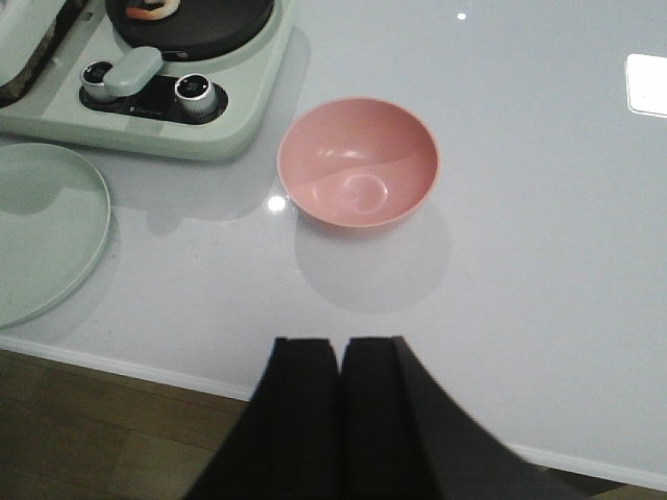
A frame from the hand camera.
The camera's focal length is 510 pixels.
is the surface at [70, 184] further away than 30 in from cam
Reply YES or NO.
NO
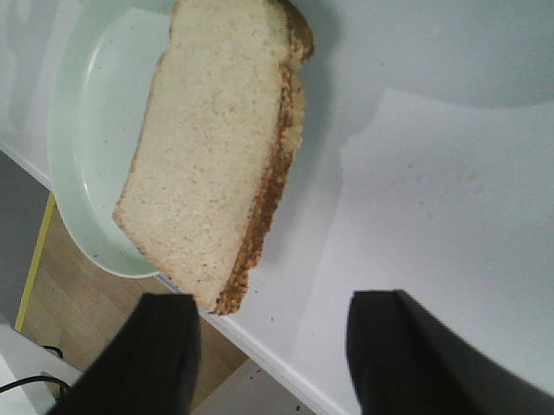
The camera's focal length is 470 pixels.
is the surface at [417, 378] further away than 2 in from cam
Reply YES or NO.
YES
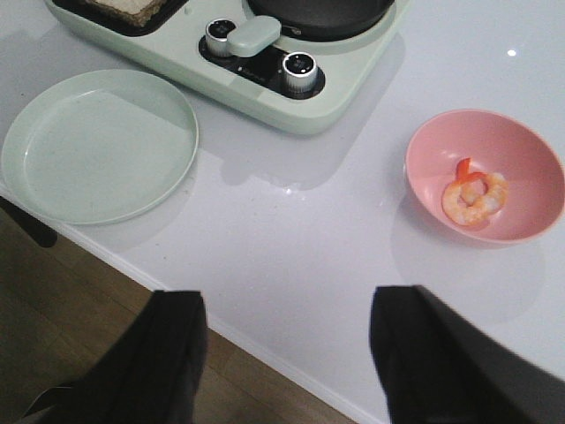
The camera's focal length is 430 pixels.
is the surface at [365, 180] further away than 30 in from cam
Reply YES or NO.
NO
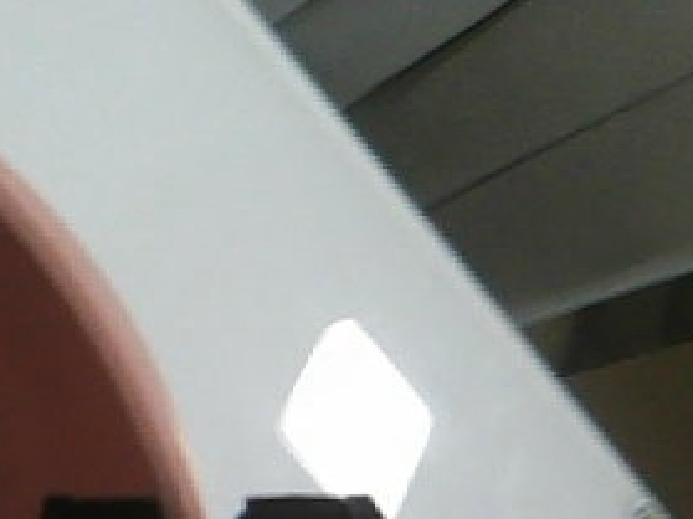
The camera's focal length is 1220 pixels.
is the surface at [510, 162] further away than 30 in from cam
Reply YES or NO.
YES
